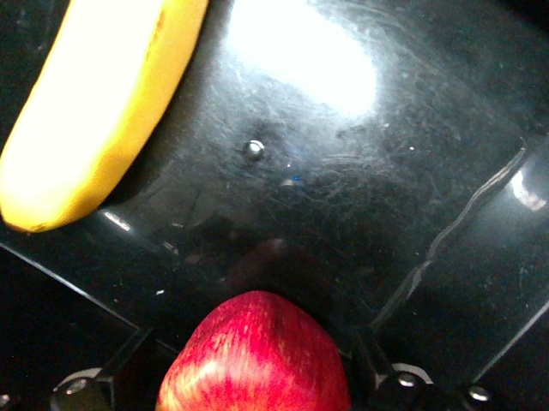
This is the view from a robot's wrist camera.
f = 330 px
- Tell me the end-effector-frame translation to the banana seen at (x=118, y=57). No need to be exact.
- 4 centimeters to the left, 12 centimeters up and 4 centimeters back in the gripper frame.
- What distance lies between the apple and the tips of the gripper? No need to be exact.
- Roughly 6 centimeters.
